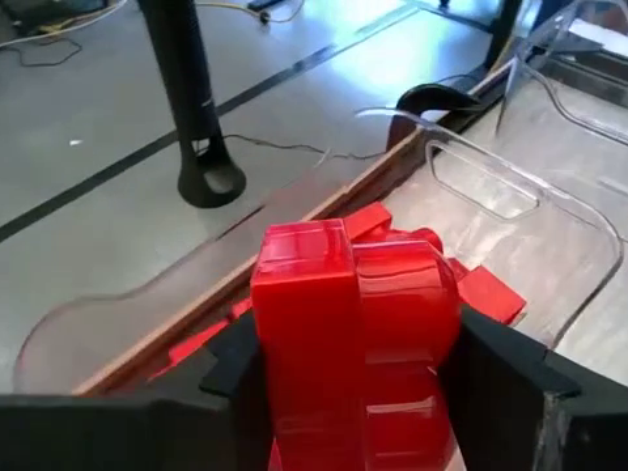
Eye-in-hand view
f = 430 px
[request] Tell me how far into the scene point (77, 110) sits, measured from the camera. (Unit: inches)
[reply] 74.1 in or so.
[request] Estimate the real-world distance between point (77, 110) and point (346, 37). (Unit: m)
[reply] Close to 1.415 m.
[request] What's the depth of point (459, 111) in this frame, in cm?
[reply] 42.4 cm from the camera.
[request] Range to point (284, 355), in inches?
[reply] 3.1 in, roughly.
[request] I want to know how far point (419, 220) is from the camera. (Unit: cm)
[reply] Around 35.5 cm.
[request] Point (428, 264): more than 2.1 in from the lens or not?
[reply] yes
